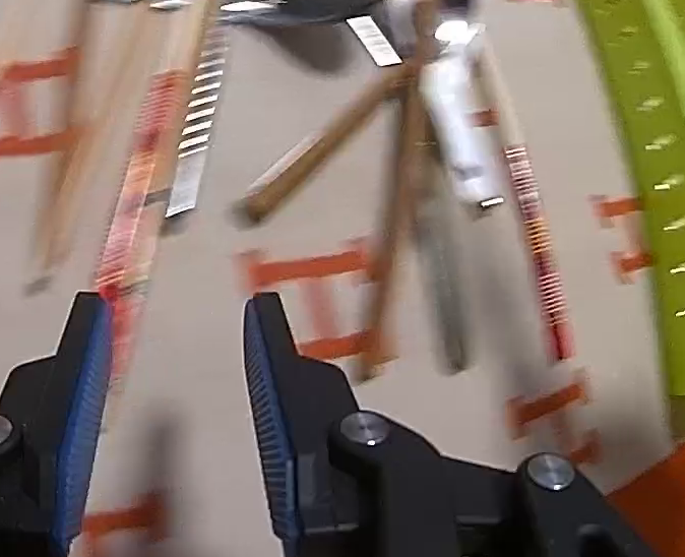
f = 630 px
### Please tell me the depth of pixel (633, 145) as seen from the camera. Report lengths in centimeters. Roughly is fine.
Pixel (633, 145) sits about 31 cm away.

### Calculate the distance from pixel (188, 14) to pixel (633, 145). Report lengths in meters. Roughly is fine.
They're about 0.24 m apart.

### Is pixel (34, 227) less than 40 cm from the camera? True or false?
True

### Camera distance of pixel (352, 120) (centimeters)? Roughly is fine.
The camera is 24 cm from pixel (352, 120).

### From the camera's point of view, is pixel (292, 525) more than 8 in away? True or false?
False

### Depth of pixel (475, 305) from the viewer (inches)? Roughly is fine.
The camera is 10 in from pixel (475, 305).

